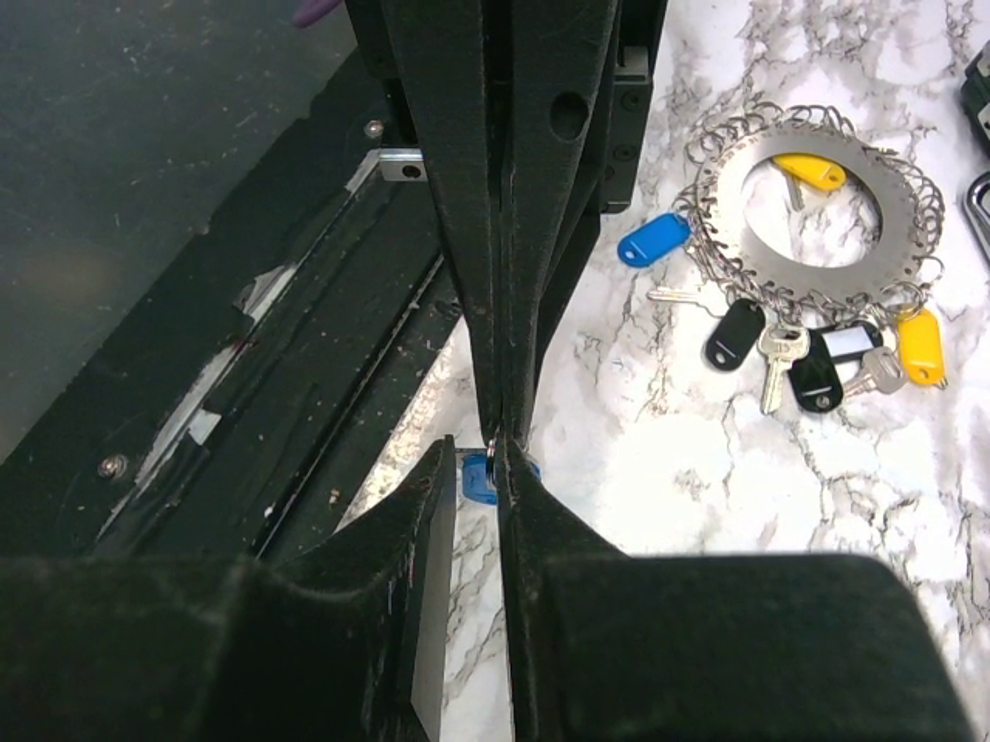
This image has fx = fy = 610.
to line up with the yellow key @ (919,336), should the gripper go left or right? Right.
To end up at the black key @ (733,339), should the yellow key @ (919,336) be nudged left or right? Left.
Someone wants to drag the blue-capped key @ (661,235) to the yellow key @ (919,336). Do they drag it right or left in the picture? Right.
Would 0.066 m of travel straight ahead put the fingertips further forward than the yellow key @ (919,336)? No.
